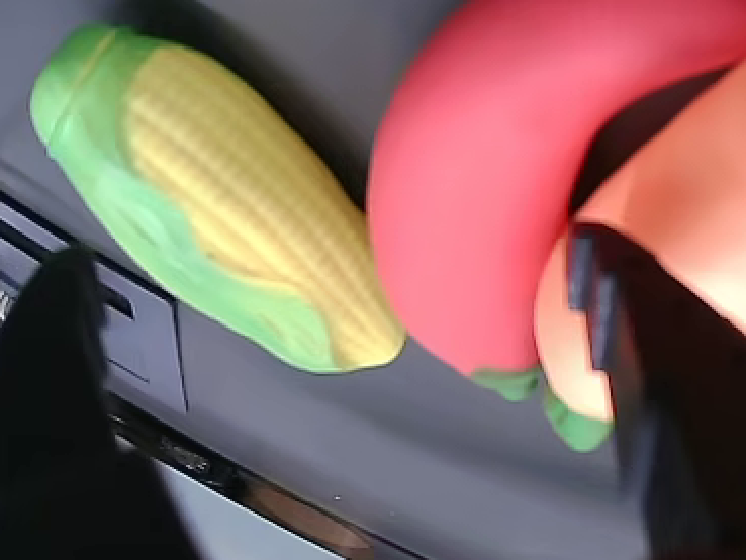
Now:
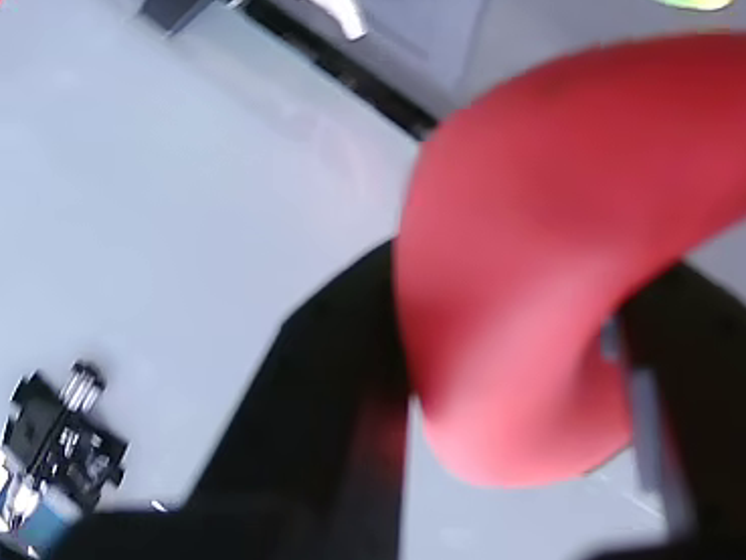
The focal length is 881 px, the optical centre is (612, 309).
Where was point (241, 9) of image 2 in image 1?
out of view
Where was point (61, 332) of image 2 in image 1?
out of view
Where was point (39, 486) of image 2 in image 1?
out of view
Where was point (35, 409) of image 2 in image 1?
out of view
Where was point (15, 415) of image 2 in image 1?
out of view
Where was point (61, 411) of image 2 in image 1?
out of view
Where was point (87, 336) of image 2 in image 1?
out of view
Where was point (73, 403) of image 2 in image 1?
out of view
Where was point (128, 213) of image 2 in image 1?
out of view
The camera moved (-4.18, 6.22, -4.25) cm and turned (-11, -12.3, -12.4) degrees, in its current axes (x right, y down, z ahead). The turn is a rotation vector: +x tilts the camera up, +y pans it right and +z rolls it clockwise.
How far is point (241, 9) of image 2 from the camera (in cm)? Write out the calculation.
Match in image 1: out of view, so can't triangulate
Estimated depth ~ 54.2 cm
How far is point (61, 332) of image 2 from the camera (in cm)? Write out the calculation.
Match in image 1: out of view, so can't triangulate
Estimated depth ~ 46.5 cm
